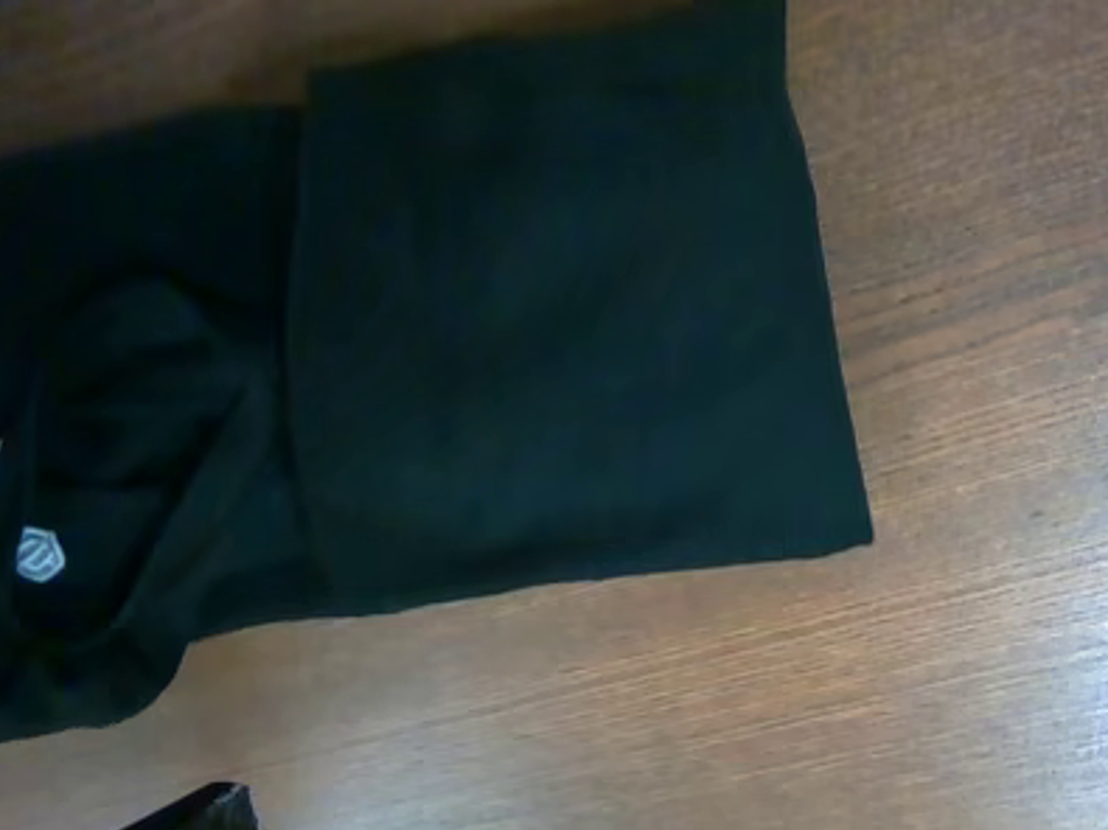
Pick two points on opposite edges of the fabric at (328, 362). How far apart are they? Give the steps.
Actual size ≈ 15.7 cm
Edges: (269, 109), (387, 608)
Apparent size = sqrt((387 - 269)^2 + (608 - 109)^2) = 513 px
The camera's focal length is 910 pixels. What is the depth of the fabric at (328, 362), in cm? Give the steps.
Depth = focal length * actual size / apparent size = 910 * 15.7 / 513 = 27.8 cm
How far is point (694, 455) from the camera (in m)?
0.265
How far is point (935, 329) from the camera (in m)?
0.273
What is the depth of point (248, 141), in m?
0.275
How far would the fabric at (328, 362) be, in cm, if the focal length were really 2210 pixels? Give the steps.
Depth = focal length * actual size / apparent size = 2210 * 15.7 / 513 = 67.6 cm
